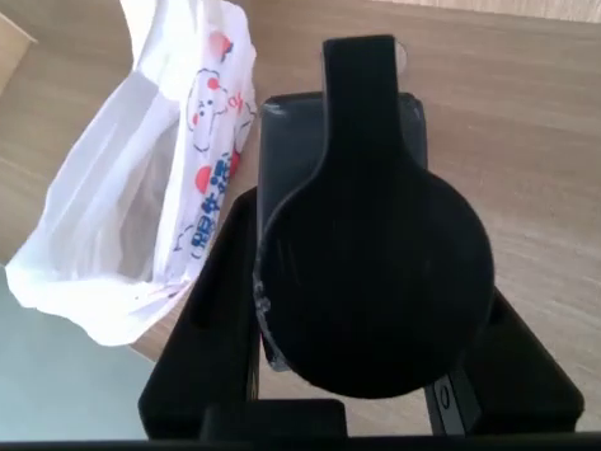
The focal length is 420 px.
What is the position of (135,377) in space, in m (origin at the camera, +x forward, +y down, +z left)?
(1.272, 0.472, 0.512)

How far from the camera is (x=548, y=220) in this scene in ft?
1.181

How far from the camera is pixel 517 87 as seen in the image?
404 millimetres

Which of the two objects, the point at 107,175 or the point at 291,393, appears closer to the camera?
the point at 291,393

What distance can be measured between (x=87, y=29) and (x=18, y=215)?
1.016 feet

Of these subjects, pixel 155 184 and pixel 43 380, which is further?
pixel 43 380

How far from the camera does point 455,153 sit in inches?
15.86

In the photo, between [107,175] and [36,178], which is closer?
[107,175]

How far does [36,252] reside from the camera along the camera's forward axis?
409 millimetres

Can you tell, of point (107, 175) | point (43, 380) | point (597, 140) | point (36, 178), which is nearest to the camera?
point (597, 140)

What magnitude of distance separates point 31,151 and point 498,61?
2.040 ft

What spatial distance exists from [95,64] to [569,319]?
2.190ft

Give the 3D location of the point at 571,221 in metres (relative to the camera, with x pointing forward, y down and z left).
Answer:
(0.354, -0.003, -0.228)

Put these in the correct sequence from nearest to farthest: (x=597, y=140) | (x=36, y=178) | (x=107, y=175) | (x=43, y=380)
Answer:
(x=597, y=140)
(x=107, y=175)
(x=36, y=178)
(x=43, y=380)

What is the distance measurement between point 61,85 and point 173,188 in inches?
15.48

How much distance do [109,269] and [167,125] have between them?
0.603 feet

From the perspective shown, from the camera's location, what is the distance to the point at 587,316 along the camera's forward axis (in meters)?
0.330

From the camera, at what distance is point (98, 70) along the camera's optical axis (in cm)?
60.2

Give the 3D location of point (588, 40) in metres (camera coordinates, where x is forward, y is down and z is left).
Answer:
(0.395, -0.176, -0.272)

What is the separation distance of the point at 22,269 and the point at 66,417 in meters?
1.159

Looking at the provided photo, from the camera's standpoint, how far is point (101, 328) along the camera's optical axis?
1.294 ft

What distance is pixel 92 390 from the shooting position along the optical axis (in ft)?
4.256

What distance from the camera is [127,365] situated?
129.4 cm
